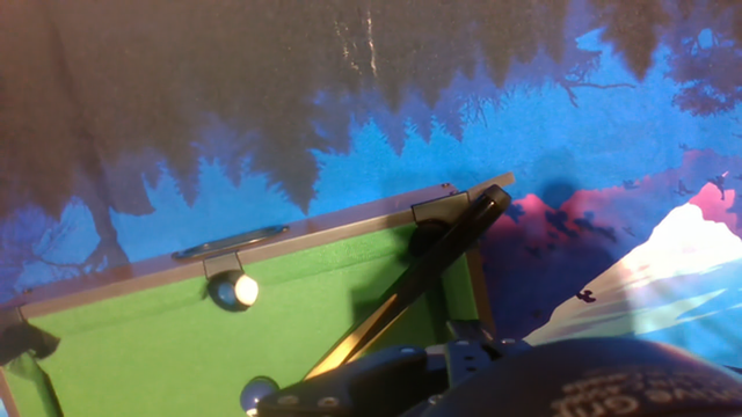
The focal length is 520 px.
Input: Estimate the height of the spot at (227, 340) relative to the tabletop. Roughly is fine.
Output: 5cm
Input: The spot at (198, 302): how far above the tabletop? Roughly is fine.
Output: 5cm
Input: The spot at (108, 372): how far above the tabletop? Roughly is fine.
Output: 5cm
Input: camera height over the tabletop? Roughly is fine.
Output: 41cm
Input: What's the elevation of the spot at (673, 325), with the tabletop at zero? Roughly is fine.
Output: 0cm
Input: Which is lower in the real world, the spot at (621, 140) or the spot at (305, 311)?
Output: the spot at (621, 140)
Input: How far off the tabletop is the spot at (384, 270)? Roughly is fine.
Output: 5cm
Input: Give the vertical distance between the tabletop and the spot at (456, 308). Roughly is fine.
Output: 7cm
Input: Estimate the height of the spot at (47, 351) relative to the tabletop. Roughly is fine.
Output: 5cm
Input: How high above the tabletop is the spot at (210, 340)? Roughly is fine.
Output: 5cm
